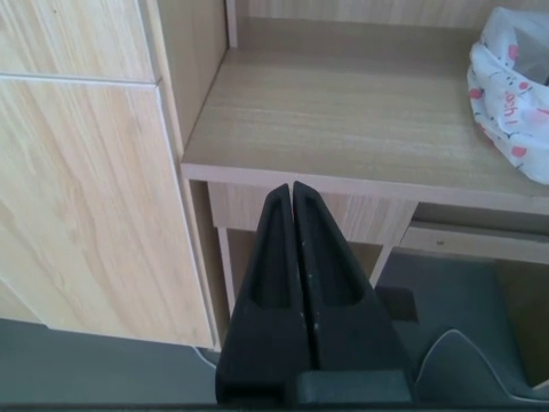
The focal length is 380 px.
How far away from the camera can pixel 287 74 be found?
60.3 cm

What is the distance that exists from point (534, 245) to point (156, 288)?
613 millimetres

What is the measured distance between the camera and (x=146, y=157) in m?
0.457

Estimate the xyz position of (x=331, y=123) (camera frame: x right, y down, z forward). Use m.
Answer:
(0.082, -0.115, 0.527)

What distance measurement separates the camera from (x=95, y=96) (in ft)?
1.312

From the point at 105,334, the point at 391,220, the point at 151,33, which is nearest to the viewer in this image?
the point at 151,33

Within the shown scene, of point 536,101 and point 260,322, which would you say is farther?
point 536,101

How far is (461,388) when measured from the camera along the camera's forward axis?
933 millimetres

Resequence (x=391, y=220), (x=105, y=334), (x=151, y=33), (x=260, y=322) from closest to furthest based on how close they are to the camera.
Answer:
(x=260, y=322)
(x=151, y=33)
(x=391, y=220)
(x=105, y=334)

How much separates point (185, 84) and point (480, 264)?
1.066m

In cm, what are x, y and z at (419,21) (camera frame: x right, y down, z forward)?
(27.5, -34.7, 72.0)

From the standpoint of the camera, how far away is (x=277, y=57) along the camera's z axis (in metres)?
0.635

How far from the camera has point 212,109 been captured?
0.537 meters

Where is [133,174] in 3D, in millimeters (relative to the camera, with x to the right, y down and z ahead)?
(-180, -40, 480)

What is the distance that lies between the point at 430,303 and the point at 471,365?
17.6 centimetres

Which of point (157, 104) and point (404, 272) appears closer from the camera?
point (157, 104)

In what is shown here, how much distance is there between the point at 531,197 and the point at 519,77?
14.8cm

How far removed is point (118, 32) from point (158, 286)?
0.465 meters

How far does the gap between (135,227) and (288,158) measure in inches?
10.22

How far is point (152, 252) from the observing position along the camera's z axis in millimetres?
605

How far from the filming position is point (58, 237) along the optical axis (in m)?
0.595

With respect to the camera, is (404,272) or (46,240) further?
(404,272)

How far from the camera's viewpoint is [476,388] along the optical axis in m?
0.934
